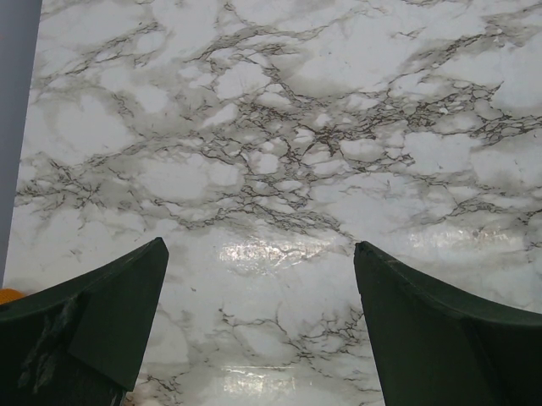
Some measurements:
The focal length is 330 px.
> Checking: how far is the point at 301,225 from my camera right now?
I'd say 30.8 centimetres.
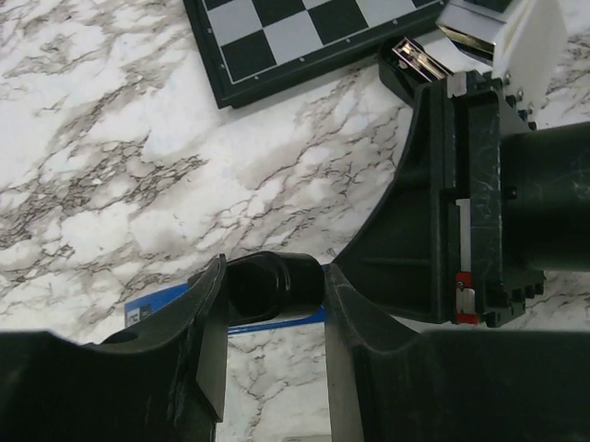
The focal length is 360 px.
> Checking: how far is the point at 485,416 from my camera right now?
I'd say 2.9 centimetres.
